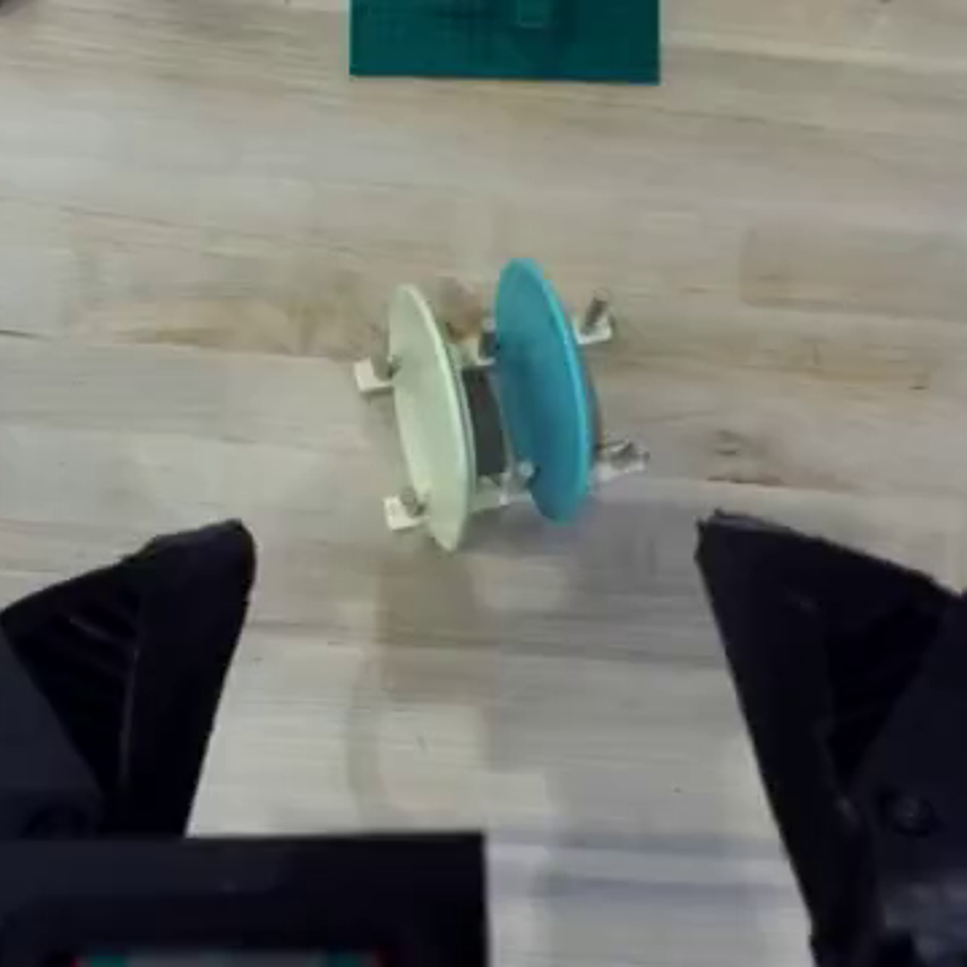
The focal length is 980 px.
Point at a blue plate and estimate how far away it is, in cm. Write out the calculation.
Location: (538, 374)
Edges: (511, 261), (574, 514)
Span in pixels = sqrt((574 - 511)^2 + (514 - 261)^2) = 261 px
Actual span ≈ 10.9 cm
Distance = focal length * actual span / span in pixels = 980 * 10.9 / 261 = 40.9 cm
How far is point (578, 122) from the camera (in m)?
0.506
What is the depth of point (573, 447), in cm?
38.5
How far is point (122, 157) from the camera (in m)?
0.495
